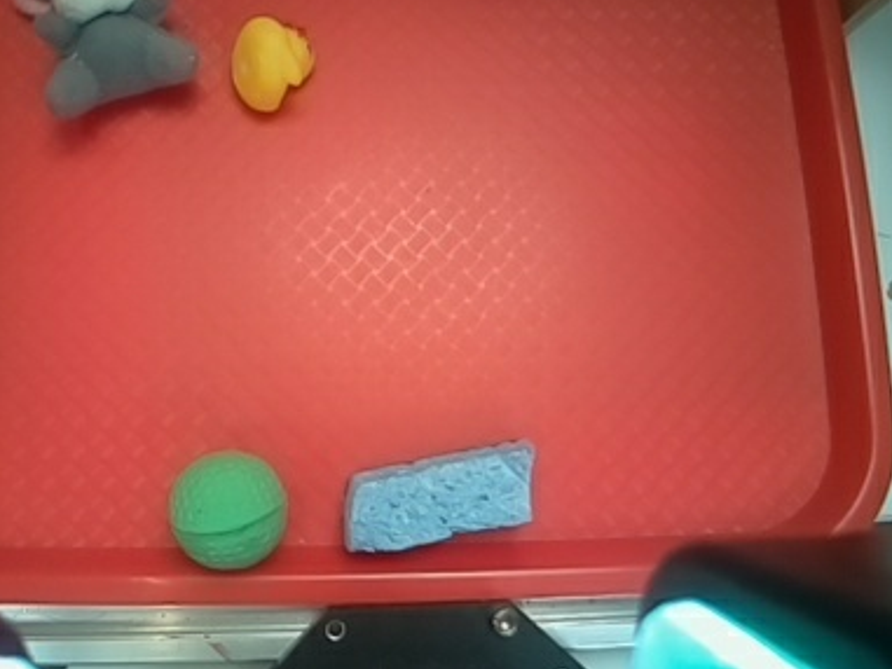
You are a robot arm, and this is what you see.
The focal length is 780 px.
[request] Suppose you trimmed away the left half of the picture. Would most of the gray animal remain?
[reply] no
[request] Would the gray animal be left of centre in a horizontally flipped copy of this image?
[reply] no
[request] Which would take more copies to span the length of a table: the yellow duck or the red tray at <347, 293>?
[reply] the yellow duck
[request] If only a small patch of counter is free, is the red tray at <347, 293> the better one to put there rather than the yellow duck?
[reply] no
